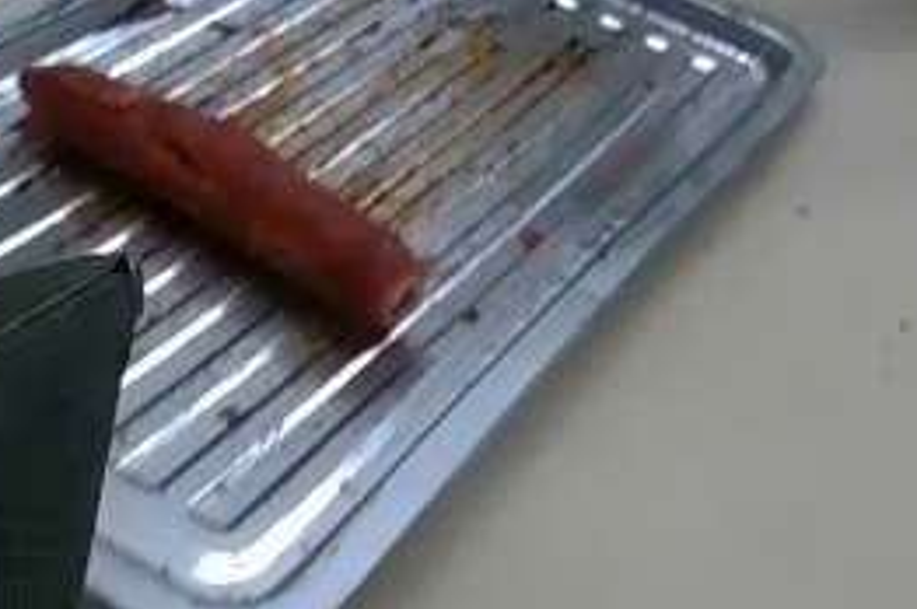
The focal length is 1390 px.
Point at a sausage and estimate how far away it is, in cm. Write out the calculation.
Pixel: (201, 166)
Edge pixels: (196, 224), (252, 135)
Size in pixels = √((252 - 196)² + (224 - 135)²) = 105 px
True size ≈ 1.9 cm
Distance = focal length × true size / size in pixels = 1390 × 1.9 / 105 = 25.2 cm
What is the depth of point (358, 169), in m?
0.276
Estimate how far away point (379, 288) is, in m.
0.232
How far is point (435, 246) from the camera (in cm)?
26.1
